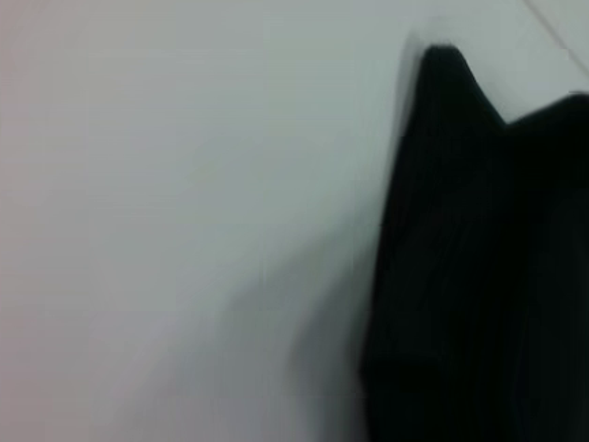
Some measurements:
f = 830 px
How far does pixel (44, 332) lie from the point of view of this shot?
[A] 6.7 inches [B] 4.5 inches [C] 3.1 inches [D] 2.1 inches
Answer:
A
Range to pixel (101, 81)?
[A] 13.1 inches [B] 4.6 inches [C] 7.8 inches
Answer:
C
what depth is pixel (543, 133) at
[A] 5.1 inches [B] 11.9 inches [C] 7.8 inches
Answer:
B
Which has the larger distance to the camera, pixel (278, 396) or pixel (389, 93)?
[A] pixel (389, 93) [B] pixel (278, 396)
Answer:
A
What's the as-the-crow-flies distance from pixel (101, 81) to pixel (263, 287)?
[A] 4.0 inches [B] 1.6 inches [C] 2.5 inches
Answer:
C
